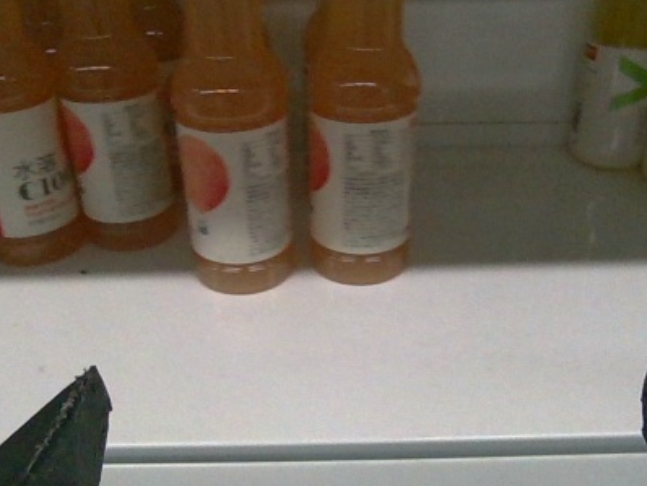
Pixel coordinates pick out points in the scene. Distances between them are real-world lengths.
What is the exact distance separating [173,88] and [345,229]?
125mm

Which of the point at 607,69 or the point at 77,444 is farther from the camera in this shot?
the point at 607,69

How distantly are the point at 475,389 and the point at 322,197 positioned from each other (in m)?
0.14

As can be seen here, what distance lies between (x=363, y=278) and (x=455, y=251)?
76 mm

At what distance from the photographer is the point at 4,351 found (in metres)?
0.35

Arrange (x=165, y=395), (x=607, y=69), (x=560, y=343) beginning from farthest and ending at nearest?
(x=607, y=69) → (x=560, y=343) → (x=165, y=395)

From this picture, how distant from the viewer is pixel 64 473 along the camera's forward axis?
0.08 meters

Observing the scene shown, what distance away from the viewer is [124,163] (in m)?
0.41

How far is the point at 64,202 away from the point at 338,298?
188 millimetres

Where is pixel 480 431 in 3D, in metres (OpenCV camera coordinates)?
(0.072, 0.088, 0.302)

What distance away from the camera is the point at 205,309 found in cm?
38.4

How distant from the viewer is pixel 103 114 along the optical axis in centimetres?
38.9

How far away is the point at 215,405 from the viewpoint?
1.040 feet

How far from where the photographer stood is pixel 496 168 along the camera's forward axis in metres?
0.55

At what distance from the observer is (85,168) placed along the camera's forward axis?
410 mm

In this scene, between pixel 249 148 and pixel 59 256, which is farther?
pixel 59 256

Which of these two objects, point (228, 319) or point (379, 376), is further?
point (228, 319)

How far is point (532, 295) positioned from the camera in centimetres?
39.6

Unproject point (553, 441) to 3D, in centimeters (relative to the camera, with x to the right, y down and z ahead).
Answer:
(10.6, 9.2, 30.0)

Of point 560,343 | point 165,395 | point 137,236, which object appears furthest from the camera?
point 137,236

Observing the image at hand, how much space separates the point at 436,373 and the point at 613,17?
0.33 m

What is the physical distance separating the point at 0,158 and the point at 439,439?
295mm

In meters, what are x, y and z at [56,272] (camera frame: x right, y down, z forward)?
(-0.172, 0.019, 0.417)
